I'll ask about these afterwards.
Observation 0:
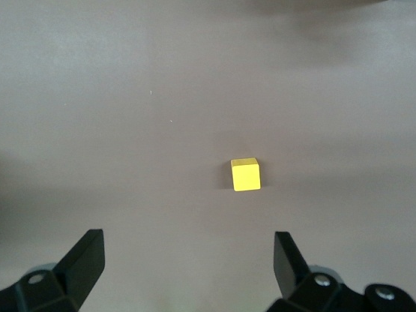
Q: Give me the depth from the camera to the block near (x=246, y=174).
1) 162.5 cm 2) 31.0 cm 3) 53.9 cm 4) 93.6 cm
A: 3) 53.9 cm
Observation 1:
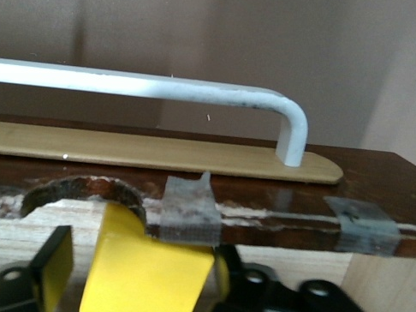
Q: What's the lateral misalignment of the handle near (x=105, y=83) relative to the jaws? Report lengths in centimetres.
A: Left: 1.4 cm
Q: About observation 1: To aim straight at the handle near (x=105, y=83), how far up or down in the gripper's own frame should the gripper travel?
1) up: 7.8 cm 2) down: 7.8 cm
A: 1) up: 7.8 cm
